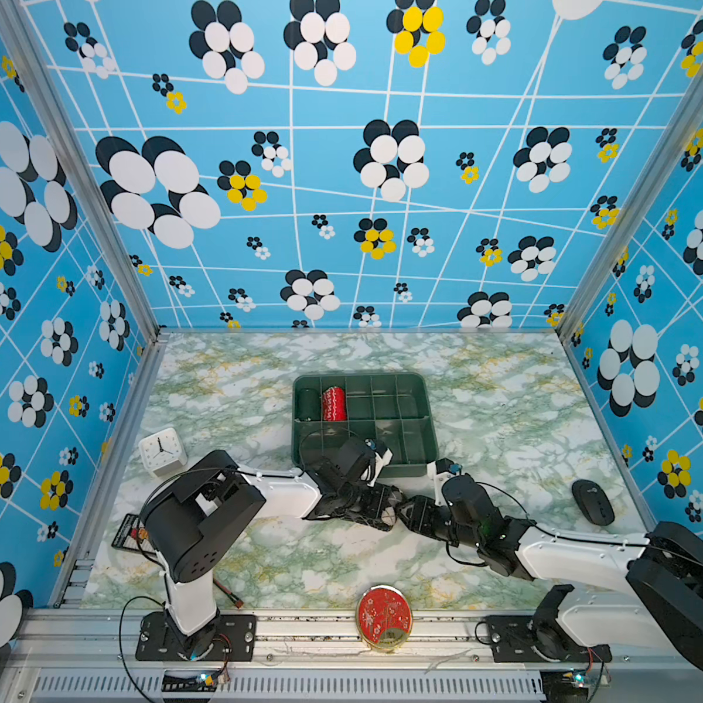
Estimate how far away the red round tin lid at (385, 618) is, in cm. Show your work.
Endpoints: (357, 618), (413, 618)
Real size ≈ 9.7 cm
Size in pixels = 413 − 357 = 56 px
Focal length ≈ 430 px
Distance = focal length × real size ÷ size in pixels = 430 × 9.7 ÷ 56 = 74.5 cm
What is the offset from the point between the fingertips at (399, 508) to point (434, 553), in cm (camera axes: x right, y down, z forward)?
6.4, 8.0, -2.8
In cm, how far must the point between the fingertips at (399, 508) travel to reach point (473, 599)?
20.3
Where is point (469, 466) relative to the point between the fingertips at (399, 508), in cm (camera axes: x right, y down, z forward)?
17.1, -6.5, 9.2
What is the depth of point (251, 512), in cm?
48.9
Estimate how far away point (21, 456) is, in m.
0.765
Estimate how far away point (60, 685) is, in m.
0.715
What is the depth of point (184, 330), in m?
1.261
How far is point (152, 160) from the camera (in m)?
0.897
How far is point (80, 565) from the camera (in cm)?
85.4
